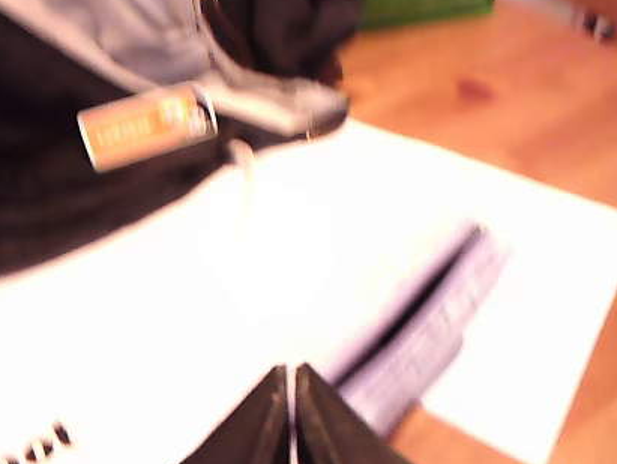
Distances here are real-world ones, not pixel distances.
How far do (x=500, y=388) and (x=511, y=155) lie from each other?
0.210m

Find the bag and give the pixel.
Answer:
(422, 334)

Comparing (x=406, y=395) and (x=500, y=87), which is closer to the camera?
(x=406, y=395)

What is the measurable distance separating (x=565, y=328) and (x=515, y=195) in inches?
4.58

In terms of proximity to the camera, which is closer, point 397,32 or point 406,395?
point 406,395

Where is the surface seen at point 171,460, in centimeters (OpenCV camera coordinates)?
(-6.7, 11.2, 32.9)

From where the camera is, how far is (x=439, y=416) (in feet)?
1.163

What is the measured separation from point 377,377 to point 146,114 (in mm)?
271

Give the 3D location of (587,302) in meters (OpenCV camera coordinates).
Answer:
(0.165, 0.042, 0.415)

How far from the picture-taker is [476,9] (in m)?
0.673

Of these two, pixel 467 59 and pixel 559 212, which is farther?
pixel 467 59

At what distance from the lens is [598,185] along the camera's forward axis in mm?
495

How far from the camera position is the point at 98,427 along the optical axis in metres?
0.340

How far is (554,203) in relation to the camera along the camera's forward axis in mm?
479

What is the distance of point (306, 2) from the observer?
21.62 inches

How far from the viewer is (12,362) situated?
0.366 metres

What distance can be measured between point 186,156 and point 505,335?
0.774ft

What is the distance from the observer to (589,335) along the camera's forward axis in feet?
1.304
